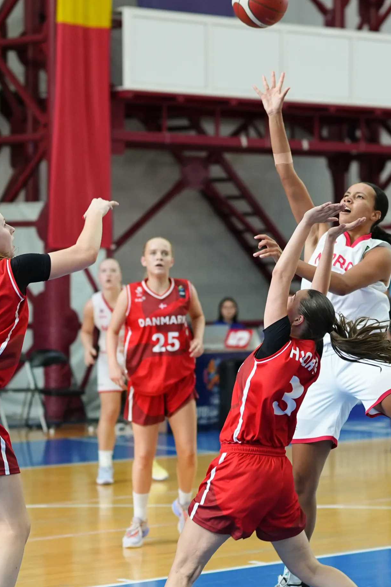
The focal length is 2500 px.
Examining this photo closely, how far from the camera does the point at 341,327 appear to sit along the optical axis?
10.7 metres

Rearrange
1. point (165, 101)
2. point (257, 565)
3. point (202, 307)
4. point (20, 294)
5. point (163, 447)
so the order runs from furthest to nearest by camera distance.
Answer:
point (202, 307) > point (165, 101) > point (163, 447) > point (257, 565) > point (20, 294)

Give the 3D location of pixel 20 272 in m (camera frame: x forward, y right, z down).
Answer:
(9.15, -0.64, -0.08)

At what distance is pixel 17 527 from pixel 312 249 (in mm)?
3445

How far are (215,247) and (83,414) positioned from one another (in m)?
7.48

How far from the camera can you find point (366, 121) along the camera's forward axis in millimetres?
34583

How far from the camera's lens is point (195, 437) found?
15859 millimetres

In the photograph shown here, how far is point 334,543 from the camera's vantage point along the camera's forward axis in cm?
1510

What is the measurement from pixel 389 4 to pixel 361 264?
2331 centimetres

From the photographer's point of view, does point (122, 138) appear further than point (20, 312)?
Yes

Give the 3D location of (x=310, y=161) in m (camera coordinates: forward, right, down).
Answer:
(37.70, 1.74, -1.99)

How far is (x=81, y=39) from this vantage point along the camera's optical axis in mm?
28002

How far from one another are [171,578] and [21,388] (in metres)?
19.9

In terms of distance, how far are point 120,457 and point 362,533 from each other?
7.91m

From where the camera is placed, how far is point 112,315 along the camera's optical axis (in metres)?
17.4

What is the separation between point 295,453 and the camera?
437 inches

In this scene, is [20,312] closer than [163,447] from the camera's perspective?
Yes

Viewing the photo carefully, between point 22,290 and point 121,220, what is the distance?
977 inches

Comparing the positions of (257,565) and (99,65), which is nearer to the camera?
(257,565)

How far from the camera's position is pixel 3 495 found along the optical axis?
9214 mm

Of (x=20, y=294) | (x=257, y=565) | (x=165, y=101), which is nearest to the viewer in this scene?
(x=20, y=294)

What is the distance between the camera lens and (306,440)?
11010 millimetres

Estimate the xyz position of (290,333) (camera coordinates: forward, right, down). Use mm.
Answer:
(9203, 352, 147)
